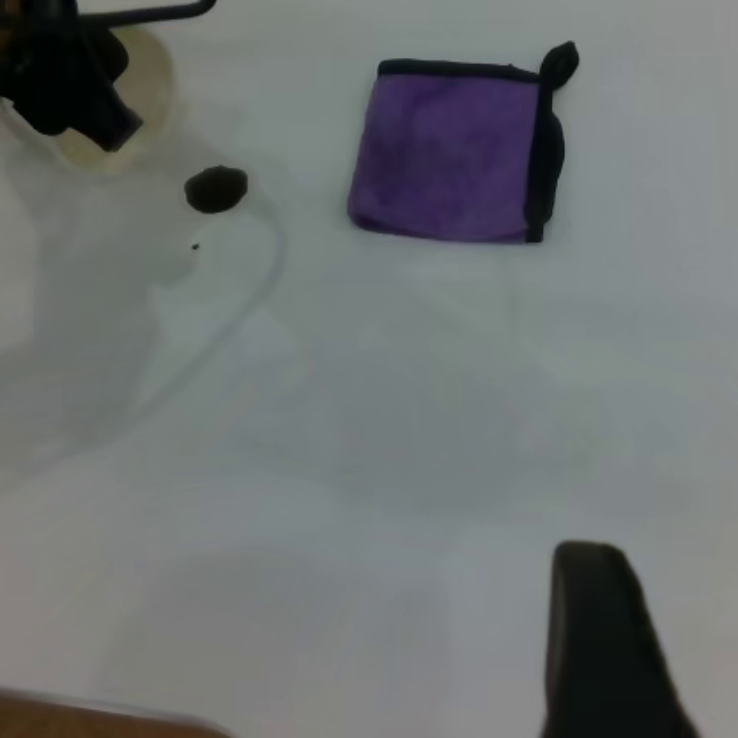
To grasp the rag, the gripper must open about 11.4 cm.
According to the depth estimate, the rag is 59.8 cm from the camera.
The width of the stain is 3.5 cm.
